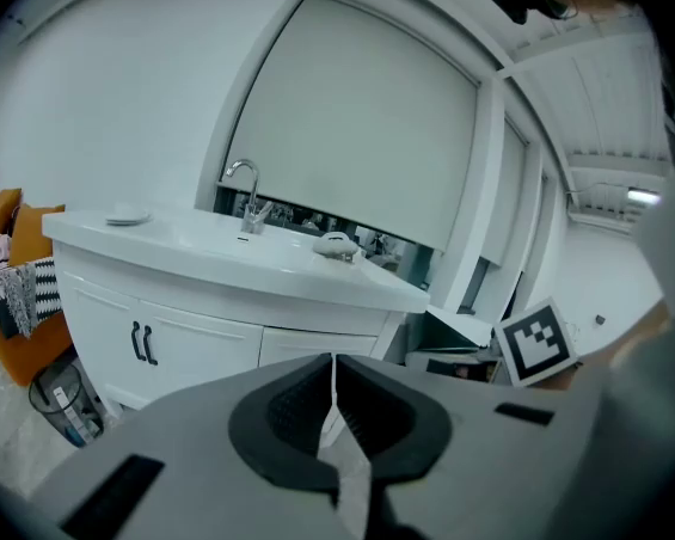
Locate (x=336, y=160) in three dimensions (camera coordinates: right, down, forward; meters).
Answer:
(-0.003, -0.610, 0.912)

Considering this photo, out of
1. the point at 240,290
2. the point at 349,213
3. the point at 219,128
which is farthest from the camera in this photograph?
the point at 349,213

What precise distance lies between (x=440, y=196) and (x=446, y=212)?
132 mm

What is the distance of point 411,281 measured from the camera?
1689mm

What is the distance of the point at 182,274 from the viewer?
0.259 metres

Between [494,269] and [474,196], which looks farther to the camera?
[494,269]

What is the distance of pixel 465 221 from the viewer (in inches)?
46.75

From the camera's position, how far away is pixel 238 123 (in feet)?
2.337

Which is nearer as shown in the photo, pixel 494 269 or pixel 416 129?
pixel 416 129

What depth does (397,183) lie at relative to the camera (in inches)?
41.32

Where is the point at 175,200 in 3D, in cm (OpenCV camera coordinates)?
(-71.0, -30.6, 59.5)

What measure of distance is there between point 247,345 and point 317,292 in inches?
8.63

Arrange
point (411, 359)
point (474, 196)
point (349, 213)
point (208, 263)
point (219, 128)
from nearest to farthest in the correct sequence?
point (411, 359)
point (208, 263)
point (219, 128)
point (349, 213)
point (474, 196)

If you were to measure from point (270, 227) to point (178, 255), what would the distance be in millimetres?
537

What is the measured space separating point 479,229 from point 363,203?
93.5cm

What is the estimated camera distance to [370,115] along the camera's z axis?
34.42 inches

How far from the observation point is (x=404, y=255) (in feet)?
5.825

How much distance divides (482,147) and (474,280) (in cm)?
144.4

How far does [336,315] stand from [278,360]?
0.604ft

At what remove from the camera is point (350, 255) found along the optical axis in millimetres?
727

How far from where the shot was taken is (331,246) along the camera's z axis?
2.312 ft

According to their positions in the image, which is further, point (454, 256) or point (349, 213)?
point (454, 256)

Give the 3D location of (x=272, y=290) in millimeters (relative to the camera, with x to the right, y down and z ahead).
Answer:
(-117, 38, 316)
